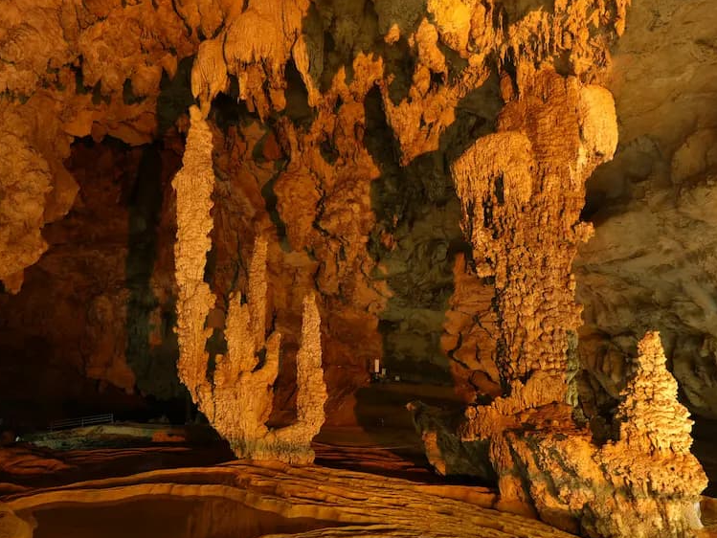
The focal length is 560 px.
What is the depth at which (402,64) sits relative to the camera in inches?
439

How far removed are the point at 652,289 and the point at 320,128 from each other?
8288 mm

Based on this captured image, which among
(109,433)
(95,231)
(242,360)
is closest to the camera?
(242,360)

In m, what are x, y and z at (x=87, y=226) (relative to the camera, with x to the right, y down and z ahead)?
(-9.00, -1.41, 18.19)

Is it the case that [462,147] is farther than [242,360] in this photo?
Yes

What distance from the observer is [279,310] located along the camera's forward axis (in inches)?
660

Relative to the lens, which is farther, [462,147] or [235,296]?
[462,147]

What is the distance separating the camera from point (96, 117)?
13.4 metres

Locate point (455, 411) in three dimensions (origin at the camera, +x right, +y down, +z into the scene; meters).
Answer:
(1.75, 2.59, 10.26)

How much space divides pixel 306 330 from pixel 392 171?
220 inches

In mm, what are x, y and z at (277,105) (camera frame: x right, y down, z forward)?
(-1810, -3605, 12429)

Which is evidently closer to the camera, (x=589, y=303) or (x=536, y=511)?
(x=536, y=511)

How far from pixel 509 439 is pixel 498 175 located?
3.76 m

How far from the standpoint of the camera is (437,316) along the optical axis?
644 inches

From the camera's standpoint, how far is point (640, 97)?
9.61 metres

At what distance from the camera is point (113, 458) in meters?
10.0

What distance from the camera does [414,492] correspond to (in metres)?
8.09

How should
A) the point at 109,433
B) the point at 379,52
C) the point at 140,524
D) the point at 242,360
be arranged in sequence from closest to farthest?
the point at 140,524, the point at 242,360, the point at 379,52, the point at 109,433

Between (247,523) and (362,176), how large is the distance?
922 centimetres

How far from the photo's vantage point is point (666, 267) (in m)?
11.9

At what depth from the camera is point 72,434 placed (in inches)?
518

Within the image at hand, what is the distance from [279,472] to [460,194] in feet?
16.6

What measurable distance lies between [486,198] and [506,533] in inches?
182
